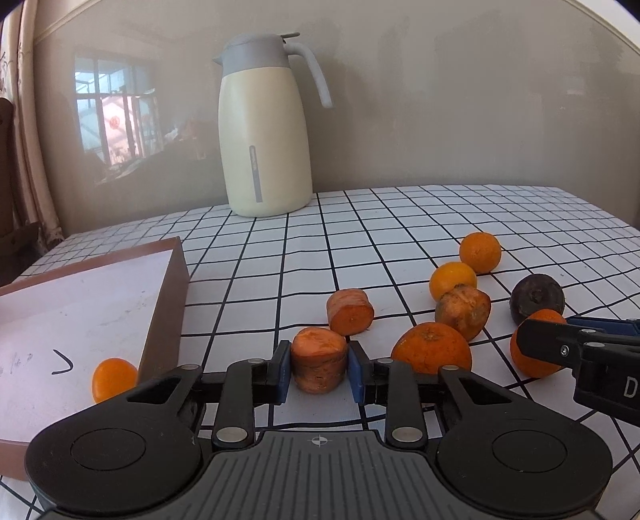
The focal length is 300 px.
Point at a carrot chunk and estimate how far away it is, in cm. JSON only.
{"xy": [319, 365], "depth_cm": 13.6}
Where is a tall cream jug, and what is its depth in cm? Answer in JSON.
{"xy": [265, 128], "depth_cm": 36.0}
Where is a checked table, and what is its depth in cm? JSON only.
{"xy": [400, 224], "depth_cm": 35.3}
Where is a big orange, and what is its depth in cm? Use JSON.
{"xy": [431, 347], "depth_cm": 12.9}
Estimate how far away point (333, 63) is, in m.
0.428
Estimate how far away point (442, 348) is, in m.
0.128
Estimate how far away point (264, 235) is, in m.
0.359
